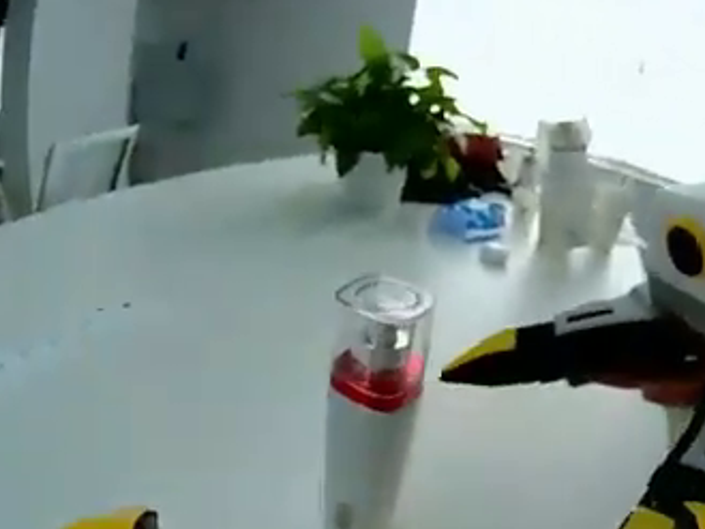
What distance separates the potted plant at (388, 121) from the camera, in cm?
88.5cm

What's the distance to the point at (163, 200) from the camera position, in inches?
37.8in

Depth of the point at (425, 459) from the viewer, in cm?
31.8cm

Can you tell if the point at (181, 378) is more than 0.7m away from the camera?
No

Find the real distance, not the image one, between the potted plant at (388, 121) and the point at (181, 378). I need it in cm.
67.3cm

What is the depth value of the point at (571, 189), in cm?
76.8cm

